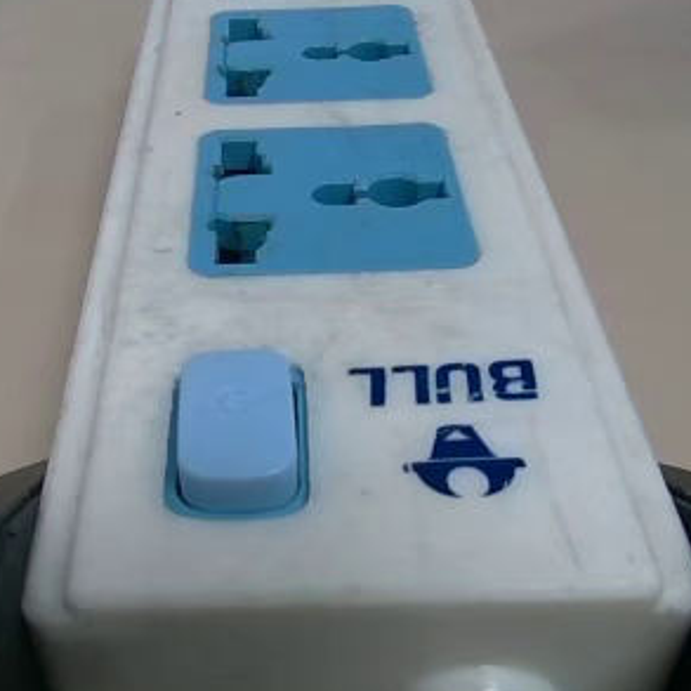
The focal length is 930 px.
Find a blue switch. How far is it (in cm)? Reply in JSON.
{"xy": [237, 430], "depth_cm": 8.0}
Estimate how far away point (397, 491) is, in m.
0.079
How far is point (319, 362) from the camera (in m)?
0.091
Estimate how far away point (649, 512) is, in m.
0.076
